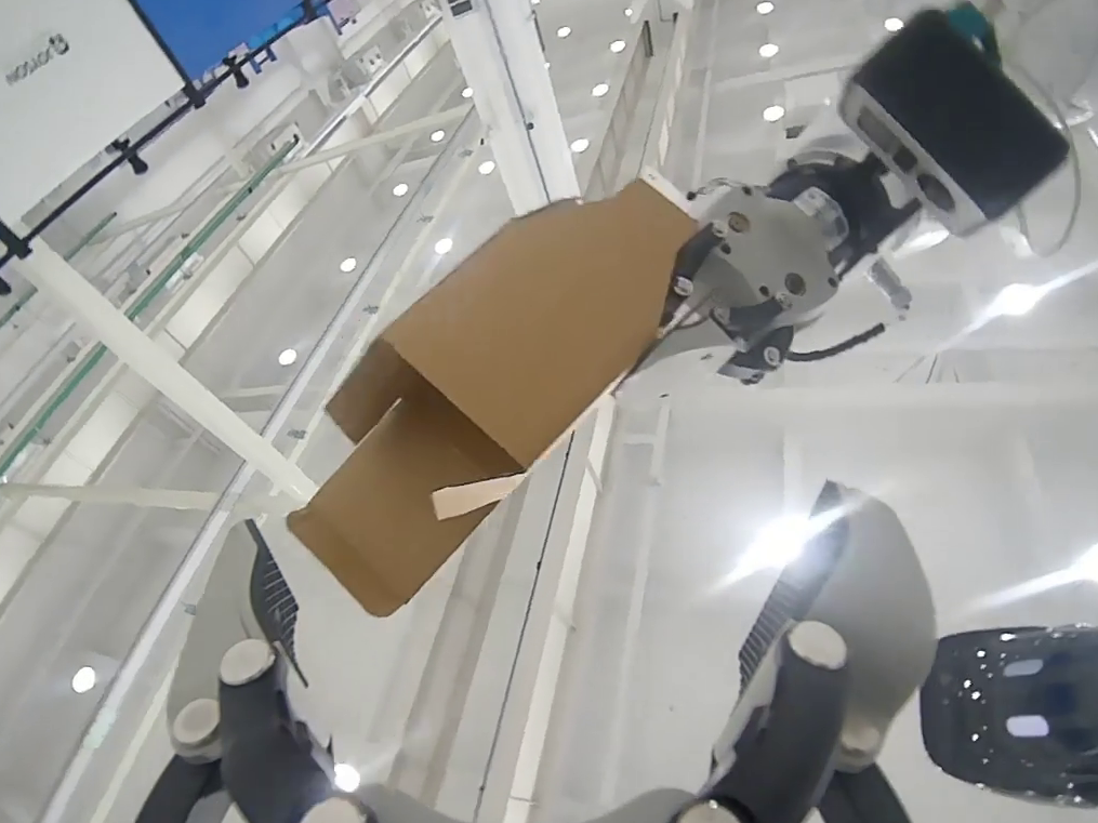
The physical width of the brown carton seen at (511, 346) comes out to eight centimetres.
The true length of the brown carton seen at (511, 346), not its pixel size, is twenty-three centimetres.
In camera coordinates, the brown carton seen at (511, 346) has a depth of twenty centimetres.
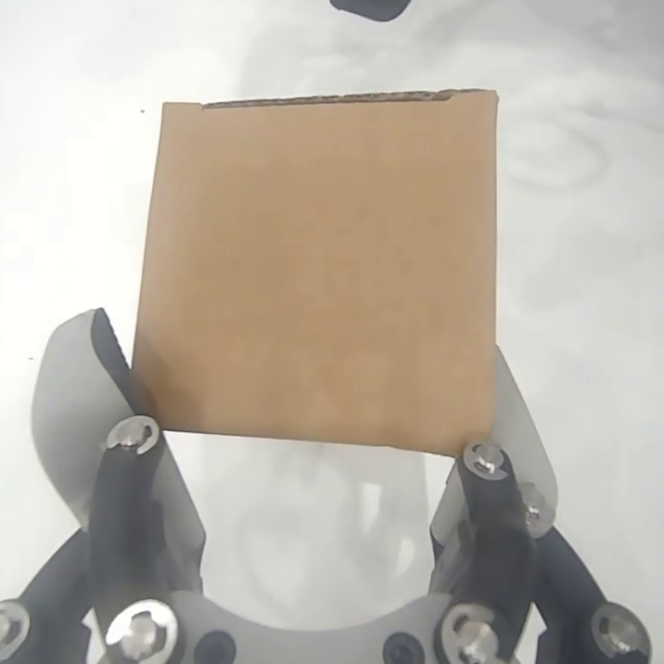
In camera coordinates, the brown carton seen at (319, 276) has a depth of eleven centimetres.
